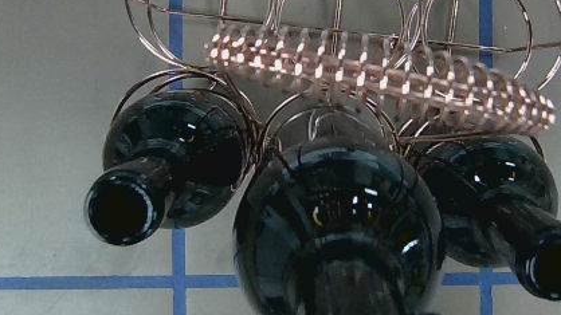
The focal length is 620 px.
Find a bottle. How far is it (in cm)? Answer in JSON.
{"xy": [176, 145], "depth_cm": 28.6}
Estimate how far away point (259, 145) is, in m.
0.376
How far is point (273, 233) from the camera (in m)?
0.192
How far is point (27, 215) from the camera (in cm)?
47.3
